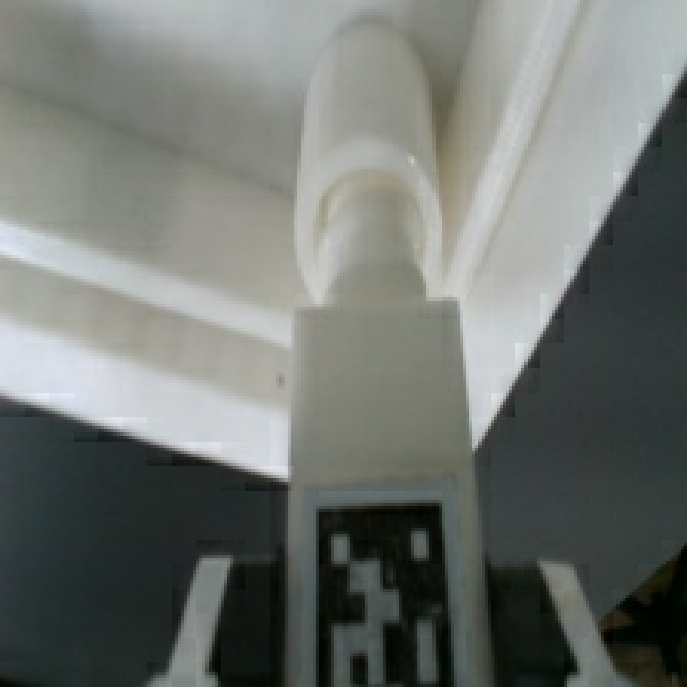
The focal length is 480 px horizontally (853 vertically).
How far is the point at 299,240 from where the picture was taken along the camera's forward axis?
0.099 meters

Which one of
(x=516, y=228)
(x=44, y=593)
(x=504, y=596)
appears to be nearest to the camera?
(x=504, y=596)

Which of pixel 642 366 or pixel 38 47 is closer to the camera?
pixel 38 47

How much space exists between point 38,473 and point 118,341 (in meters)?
0.110

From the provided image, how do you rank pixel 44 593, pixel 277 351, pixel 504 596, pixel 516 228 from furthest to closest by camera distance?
pixel 44 593
pixel 277 351
pixel 516 228
pixel 504 596

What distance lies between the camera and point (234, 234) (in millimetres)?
126

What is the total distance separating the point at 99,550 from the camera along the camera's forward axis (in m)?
0.236

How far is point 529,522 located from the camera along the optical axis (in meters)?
0.220

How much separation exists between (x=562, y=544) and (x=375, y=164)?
0.179 metres

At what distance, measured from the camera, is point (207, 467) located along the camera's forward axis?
0.202 metres

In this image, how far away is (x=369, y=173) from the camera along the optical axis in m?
0.096

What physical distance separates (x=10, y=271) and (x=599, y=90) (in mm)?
137

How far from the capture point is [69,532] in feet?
0.748

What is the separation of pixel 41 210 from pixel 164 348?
33 mm

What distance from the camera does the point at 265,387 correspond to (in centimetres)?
13.8

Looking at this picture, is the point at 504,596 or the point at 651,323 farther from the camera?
the point at 651,323

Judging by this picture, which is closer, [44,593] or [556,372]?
[556,372]

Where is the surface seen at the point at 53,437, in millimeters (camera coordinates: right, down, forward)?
(-117, 22, 193)

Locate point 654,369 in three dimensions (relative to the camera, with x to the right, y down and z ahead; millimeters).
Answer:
(109, 6, 173)

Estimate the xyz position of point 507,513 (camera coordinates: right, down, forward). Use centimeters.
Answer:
(7.1, 4.4, 21.7)

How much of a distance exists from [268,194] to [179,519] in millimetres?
125

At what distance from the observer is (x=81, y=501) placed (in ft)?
0.706

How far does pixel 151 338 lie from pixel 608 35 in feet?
0.366
